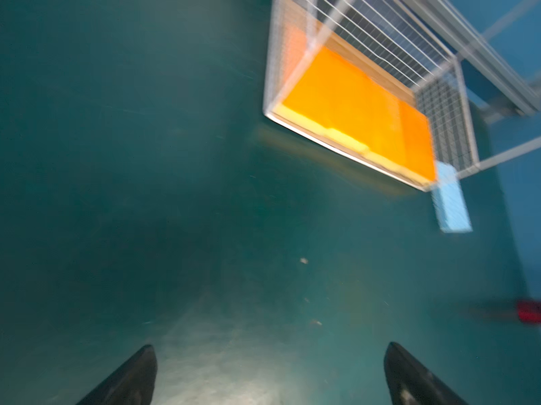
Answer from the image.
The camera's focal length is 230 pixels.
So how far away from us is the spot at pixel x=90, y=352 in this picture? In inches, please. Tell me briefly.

The spot at pixel x=90, y=352 sits 5.6 inches from the camera.

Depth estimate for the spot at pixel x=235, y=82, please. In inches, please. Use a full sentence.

The range from the camera to the spot at pixel x=235, y=82 is 10.2 inches.

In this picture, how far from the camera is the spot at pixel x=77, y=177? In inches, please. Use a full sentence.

The spot at pixel x=77, y=177 appears at a camera distance of 6.7 inches.

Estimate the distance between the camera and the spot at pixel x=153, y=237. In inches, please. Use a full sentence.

In this image, the depth of the spot at pixel x=153, y=237 is roughly 7.1 inches.

